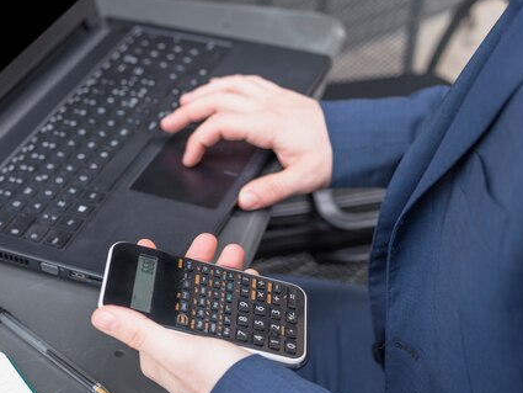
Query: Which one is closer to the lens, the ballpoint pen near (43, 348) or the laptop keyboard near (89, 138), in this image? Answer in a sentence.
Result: Comparing the ballpoint pen near (43, 348) with the laptop keyboard near (89, 138), the nearer to the camera is the ballpoint pen.
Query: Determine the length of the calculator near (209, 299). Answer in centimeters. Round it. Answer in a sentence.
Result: Based on the photo, the length of the calculator near (209, 299) is estimated at 15 centimetres.
